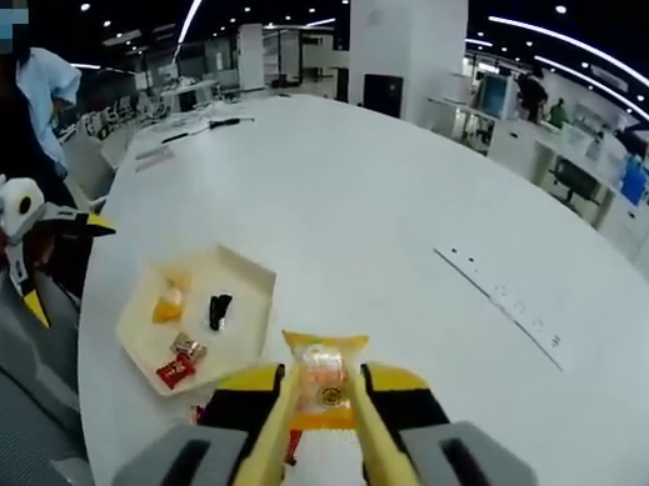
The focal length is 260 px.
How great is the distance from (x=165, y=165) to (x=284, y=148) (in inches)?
15.09

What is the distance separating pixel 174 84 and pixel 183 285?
6454 mm

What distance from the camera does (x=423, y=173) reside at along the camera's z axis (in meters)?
0.631

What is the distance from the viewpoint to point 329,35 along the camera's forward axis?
5091 millimetres

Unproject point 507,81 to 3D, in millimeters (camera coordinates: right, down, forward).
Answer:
(1436, -1288, 1401)

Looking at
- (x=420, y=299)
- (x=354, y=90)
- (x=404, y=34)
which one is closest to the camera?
(x=420, y=299)

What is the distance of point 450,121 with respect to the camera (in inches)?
109.36

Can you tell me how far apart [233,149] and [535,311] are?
33.98 inches

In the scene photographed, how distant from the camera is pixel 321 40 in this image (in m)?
5.137

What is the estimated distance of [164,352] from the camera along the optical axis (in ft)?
0.819

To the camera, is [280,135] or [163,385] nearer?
[163,385]

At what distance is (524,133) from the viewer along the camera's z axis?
1491mm

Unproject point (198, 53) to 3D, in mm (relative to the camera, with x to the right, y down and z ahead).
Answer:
(-2961, -4503, 4444)

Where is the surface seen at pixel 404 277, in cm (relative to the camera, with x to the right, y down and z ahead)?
(11.3, 4.9, 35.7)

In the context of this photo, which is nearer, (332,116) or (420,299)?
(420,299)

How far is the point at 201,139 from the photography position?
87.6 centimetres

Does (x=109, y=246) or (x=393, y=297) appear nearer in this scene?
(x=393, y=297)

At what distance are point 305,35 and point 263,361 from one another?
7.051m

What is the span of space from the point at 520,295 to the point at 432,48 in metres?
2.933

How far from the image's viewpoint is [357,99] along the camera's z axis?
9.636ft

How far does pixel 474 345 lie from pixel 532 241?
325 mm

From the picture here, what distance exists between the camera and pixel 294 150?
0.724 meters

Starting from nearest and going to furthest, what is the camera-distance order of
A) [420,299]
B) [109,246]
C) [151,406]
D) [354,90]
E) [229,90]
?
[151,406]
[420,299]
[109,246]
[354,90]
[229,90]
